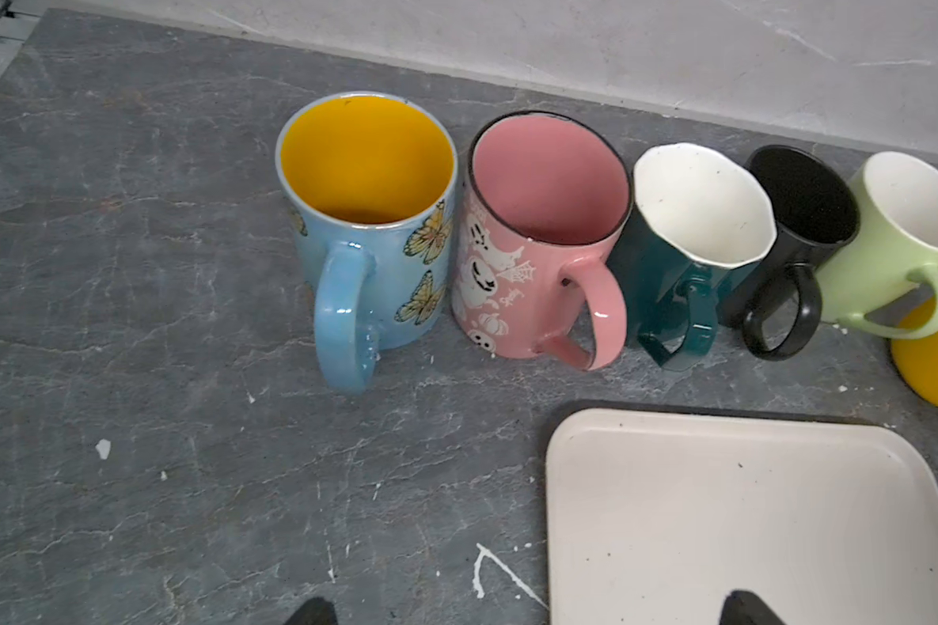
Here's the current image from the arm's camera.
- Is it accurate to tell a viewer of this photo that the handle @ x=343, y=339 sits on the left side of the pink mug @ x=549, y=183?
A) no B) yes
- B)
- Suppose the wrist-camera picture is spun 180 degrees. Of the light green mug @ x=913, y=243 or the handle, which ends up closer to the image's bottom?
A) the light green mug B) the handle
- A)
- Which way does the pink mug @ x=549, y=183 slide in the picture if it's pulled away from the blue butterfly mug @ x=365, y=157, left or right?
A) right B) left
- A)
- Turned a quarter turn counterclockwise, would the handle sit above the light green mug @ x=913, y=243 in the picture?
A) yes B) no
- B)
